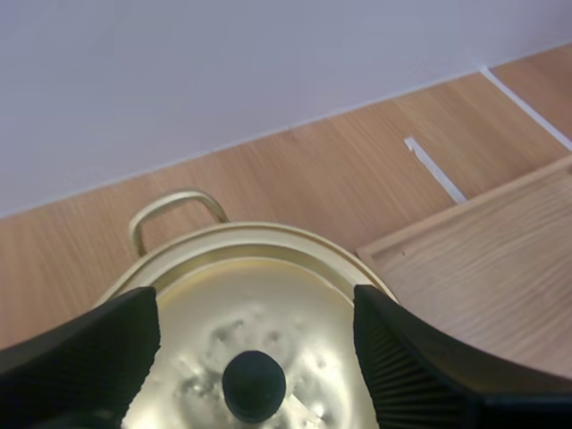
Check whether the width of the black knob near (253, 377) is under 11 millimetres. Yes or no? no
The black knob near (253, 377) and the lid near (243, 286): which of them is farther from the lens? the lid
